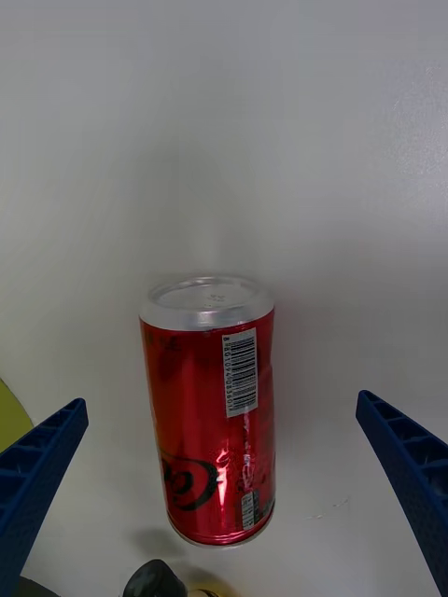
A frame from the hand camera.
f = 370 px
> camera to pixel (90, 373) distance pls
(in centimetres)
About 21.0 cm.
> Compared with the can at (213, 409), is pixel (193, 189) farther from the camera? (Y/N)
Y.
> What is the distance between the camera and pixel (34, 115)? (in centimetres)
About 16.9 cm.
